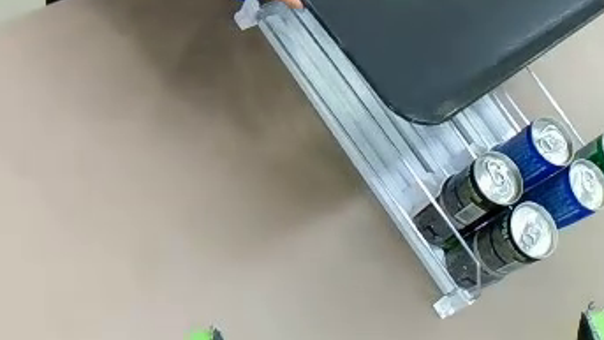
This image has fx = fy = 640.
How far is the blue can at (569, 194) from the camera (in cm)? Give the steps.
Real size ~ 4.6 cm
Edges: (556, 174), (584, 215)
Apparent size = sqrt((584 - 556)**2 + (215 - 174)**2) = 50 px
Distance = focal length * real size / apparent size = 640 * 4.6 / 50 = 58.9 cm
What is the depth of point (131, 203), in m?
0.533
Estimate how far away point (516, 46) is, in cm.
55.4
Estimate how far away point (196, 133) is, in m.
0.587
